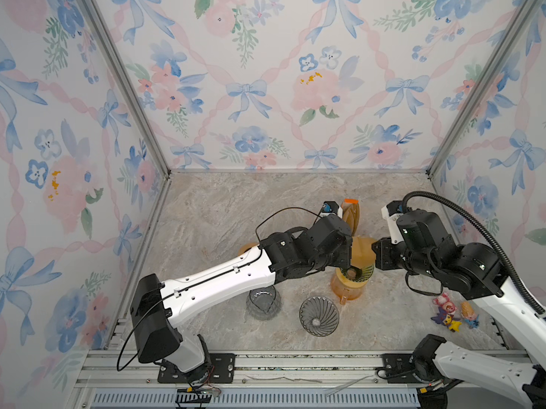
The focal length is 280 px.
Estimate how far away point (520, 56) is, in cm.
82.7
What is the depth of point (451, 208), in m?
0.456
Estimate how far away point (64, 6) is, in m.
0.709
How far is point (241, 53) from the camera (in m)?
0.903
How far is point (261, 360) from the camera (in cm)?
78.1
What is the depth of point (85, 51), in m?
0.781
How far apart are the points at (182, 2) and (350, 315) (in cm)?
104.8
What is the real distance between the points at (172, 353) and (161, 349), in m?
0.042
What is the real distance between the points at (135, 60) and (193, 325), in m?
0.864
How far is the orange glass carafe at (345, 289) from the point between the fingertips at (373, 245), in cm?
20.8
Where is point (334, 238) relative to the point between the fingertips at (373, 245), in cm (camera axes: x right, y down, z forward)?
-13.2, -4.2, -18.2
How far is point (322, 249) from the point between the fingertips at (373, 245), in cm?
22.9
